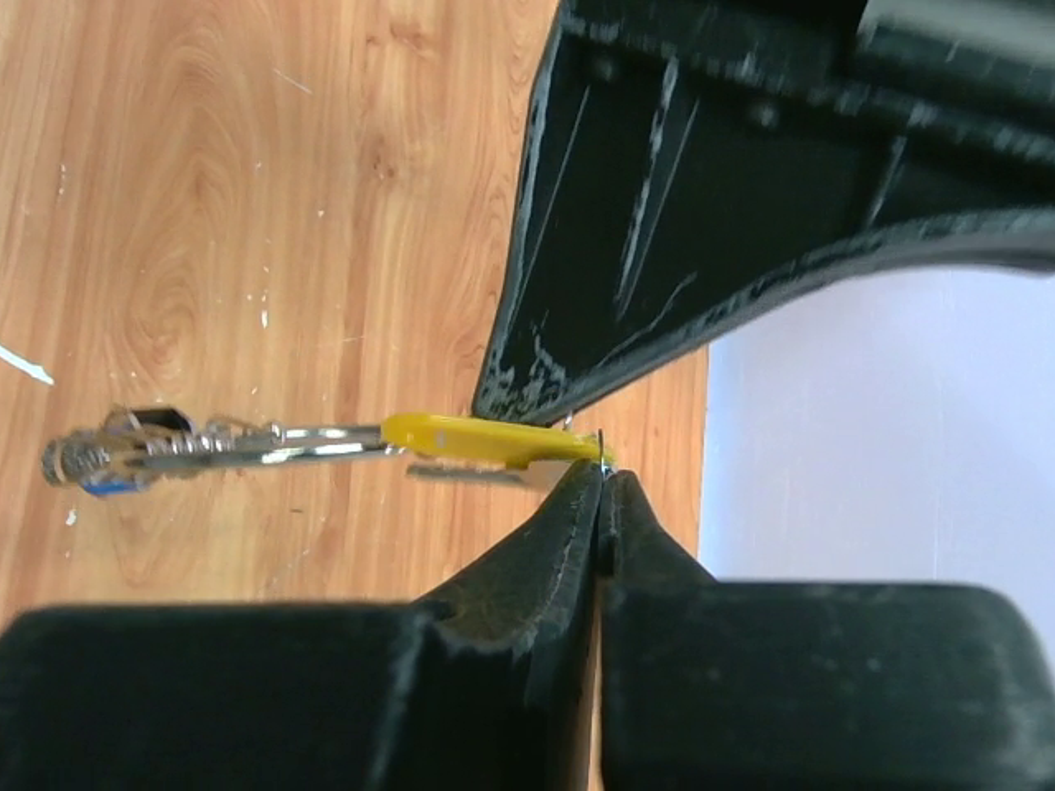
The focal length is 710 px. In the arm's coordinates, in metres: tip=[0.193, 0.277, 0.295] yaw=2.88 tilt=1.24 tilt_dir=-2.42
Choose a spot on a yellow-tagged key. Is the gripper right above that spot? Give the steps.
Yellow-tagged key: at (465, 445)
Going straight down, the gripper lands at: (68, 447)
Offset right in the image ≈ -0.020 m, ignoring height (the point only appears right of the landing spot because of the viewpoint)
Offset up in the image ≈ 0.007 m
Image right, in the arm's axes = (cos(yaw), sin(yaw)) = (cos(2.88), sin(2.88)) = (-0.966, 0.259)
Image up, in the arm's axes = (-sin(yaw), cos(yaw)) = (-0.259, -0.966)
Move = offset right · image right + offset up · image up = -0.020 · (-0.966, 0.259) + 0.007 · (-0.259, -0.966) = (0.018, -0.012) m
Goal = tip + move = (0.193, 0.277) + (0.018, -0.012) = (0.211, 0.265) m
Length of the move = √(0.018² + (-0.012)²) = 0.022 m
Lined up (within 0.02 m)? 0.022 ≥ 0.02, so no
